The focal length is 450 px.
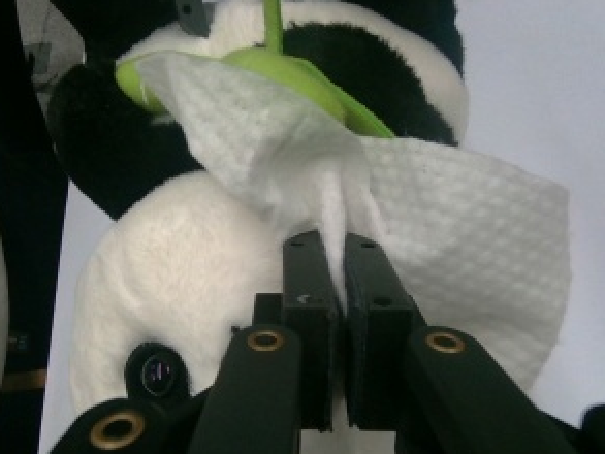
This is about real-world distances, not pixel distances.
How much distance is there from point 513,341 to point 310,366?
0.205ft

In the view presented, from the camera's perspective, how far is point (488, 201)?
0.100 m

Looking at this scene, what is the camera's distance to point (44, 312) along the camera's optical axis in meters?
0.307

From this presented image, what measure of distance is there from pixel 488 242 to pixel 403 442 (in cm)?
4.8

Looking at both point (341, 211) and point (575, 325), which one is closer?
point (341, 211)

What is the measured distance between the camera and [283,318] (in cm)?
7.7

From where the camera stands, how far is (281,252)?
0.101 m

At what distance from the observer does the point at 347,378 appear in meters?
0.084

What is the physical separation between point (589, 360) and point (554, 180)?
94 millimetres

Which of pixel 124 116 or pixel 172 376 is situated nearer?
pixel 172 376

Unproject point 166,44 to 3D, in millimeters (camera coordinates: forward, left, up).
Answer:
(159, 49, 65)

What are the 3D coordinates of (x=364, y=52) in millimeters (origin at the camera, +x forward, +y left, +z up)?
(140, -19, 54)

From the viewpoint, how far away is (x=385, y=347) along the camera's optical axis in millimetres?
75

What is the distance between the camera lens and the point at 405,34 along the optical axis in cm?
14.8

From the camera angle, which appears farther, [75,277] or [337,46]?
[75,277]

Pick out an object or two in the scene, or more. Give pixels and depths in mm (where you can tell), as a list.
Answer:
- black eye [155, 372]: 98 mm
- green bamboo stalk [300, 75]
- white textured wipe [465, 236]: 100 mm

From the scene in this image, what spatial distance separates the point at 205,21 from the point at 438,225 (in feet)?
0.361

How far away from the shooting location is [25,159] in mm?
361
